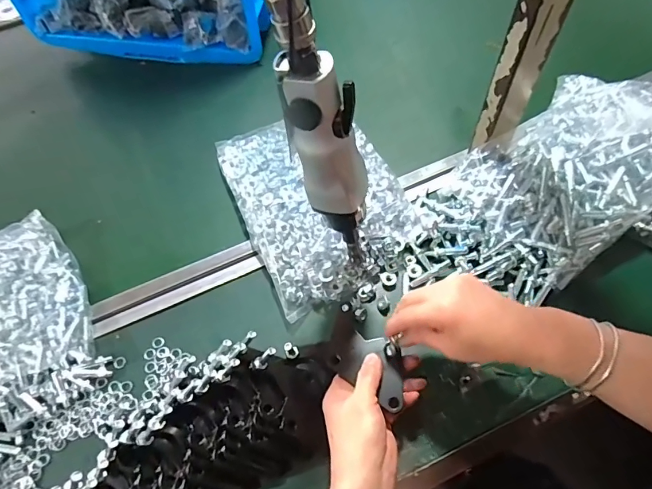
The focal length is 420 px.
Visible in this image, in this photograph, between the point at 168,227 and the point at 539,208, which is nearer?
the point at 539,208

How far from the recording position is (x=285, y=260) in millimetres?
479

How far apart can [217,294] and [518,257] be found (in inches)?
13.44

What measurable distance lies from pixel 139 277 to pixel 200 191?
15.2cm

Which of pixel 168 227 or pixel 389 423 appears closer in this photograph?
pixel 389 423

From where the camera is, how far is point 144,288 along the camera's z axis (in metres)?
0.48

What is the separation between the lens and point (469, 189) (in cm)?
48.3

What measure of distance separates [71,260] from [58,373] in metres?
0.15

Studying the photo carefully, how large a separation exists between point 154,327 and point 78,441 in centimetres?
13.0

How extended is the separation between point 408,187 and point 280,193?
16.3 cm

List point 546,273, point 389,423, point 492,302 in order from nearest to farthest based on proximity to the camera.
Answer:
point 492,302 < point 389,423 < point 546,273

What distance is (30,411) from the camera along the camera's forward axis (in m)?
0.43

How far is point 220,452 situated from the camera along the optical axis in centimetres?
37.6

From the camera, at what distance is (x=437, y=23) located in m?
0.68

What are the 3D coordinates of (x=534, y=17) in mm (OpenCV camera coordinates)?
(173, -188, 353)

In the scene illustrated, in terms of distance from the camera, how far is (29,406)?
17.09 inches

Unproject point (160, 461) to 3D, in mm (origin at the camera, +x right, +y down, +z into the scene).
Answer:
(-151, 198, 384)

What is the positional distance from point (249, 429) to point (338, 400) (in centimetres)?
8.9

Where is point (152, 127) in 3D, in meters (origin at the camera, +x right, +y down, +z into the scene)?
(-0.252, -0.169, 0.629)

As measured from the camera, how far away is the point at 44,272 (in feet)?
1.67

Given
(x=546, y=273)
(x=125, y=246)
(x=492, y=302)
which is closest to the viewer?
(x=492, y=302)

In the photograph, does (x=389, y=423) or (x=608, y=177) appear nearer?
(x=389, y=423)

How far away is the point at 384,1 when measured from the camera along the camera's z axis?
0.73m
